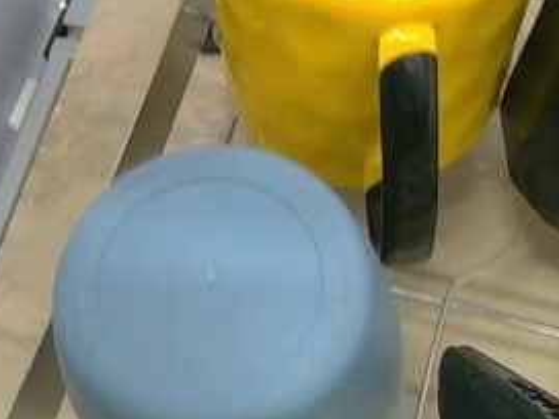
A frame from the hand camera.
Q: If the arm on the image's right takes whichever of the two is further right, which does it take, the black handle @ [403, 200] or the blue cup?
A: The black handle
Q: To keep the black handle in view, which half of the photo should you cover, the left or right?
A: Left
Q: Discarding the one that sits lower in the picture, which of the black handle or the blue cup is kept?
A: The black handle
